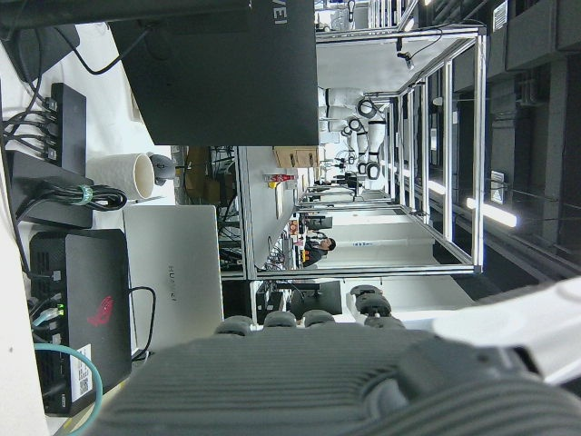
<question>camera to pixel (61,236) distance pls
1: 41 inches
2: 25 inches</question>
<answer>2</answer>
<question>Please report the distance between the lens and pixel (235,391).
1: 3 inches
2: 5 inches
3: 7 inches
4: 10 inches</question>
<answer>1</answer>
<question>Work out how far pixel (134,31) is from the camera's viewpoint.
1: 26 inches
2: 47 inches</question>
<answer>1</answer>
<question>How far do you reckon pixel (66,255) is from pixel (299,341)?
1: 46 inches
2: 83 inches
3: 25 inches
4: 152 inches</question>
<answer>3</answer>
<question>Give me the direct distance from pixel (168,167) to pixel (8,204).
1: 43 inches
2: 68 inches
3: 27 inches
4: 17 inches</question>
<answer>4</answer>
<question>How far would I have to move to get from pixel (235,391) to pixel (134,31) in a straight line?
1: 28 inches
2: 13 inches
3: 61 inches</question>
<answer>1</answer>
